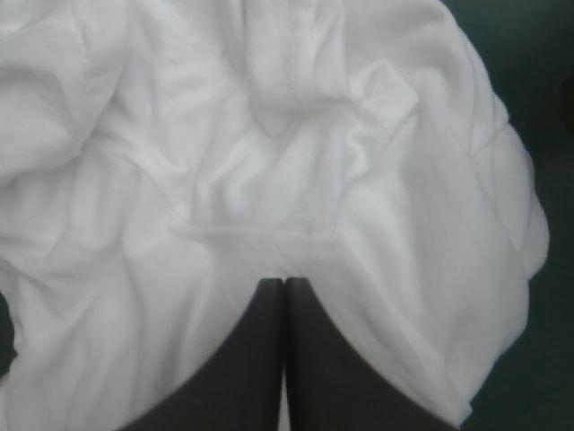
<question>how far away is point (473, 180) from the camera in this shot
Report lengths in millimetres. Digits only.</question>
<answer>183</answer>
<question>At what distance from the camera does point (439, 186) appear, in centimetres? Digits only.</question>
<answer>18.4</answer>
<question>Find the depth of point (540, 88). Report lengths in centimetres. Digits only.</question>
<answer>18.3</answer>
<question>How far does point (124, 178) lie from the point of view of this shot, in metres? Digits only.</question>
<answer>0.192</answer>
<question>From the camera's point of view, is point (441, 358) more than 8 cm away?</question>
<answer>yes</answer>
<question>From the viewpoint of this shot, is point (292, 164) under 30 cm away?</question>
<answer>yes</answer>
